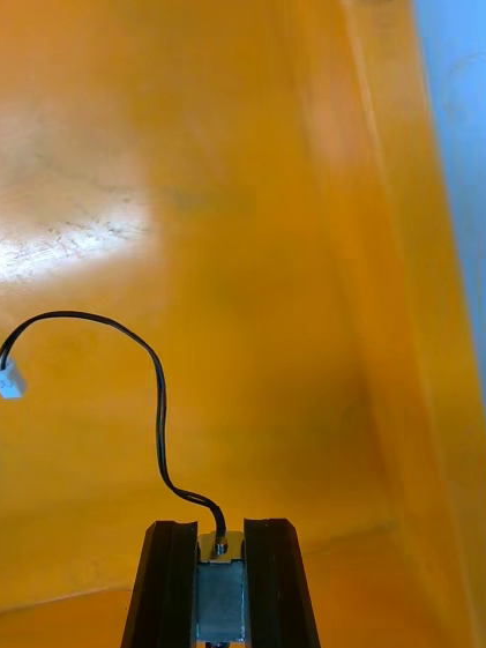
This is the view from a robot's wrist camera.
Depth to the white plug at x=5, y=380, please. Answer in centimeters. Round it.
Approximately 20 cm
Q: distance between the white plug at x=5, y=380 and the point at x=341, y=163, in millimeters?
Approximately 166 mm
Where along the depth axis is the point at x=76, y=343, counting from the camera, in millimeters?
Approximately 192 mm
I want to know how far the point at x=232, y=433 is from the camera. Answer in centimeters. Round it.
Approximately 20 cm
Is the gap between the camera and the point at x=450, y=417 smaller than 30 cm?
Yes
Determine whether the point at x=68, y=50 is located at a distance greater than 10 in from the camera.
No
